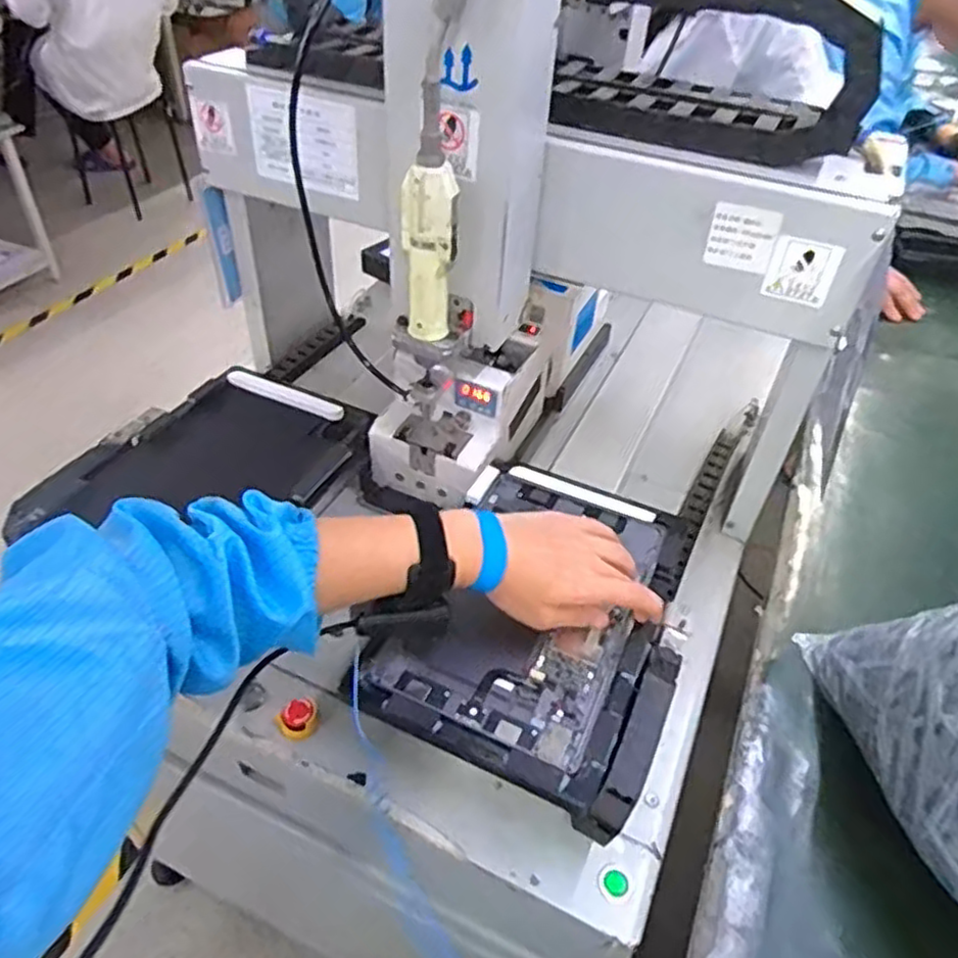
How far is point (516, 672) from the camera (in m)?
0.570
